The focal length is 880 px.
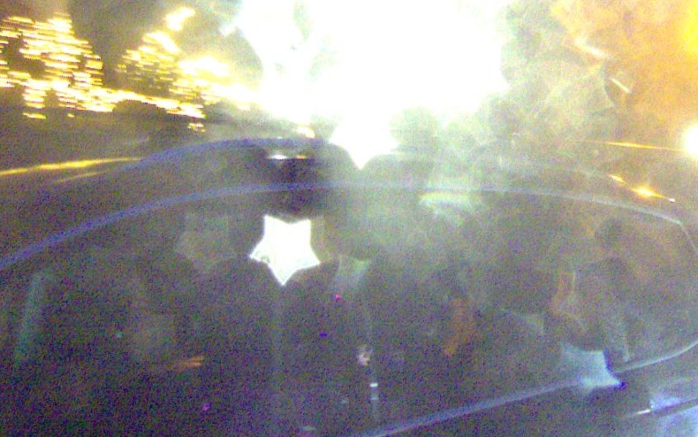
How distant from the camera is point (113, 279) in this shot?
3.02 metres

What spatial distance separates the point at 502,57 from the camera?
2572 inches

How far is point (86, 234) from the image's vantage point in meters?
1.58

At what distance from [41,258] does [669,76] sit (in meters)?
83.8

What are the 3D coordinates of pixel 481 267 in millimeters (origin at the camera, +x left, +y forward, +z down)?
(-350, 2324, 125)

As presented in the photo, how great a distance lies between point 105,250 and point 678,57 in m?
83.9

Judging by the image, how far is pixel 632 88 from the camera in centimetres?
6410

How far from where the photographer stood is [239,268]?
6.68 ft

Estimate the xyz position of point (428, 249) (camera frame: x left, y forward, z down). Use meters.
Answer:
(-0.21, 2.33, 0.08)

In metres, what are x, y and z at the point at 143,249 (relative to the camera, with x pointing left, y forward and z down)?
(0.38, 1.61, 0.06)

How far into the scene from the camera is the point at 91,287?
9.68 ft

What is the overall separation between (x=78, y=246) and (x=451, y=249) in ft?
3.14

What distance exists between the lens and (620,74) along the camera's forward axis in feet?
209

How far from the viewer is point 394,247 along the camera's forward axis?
197 cm

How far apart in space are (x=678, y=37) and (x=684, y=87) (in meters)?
4.39

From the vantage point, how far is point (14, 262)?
1481 mm
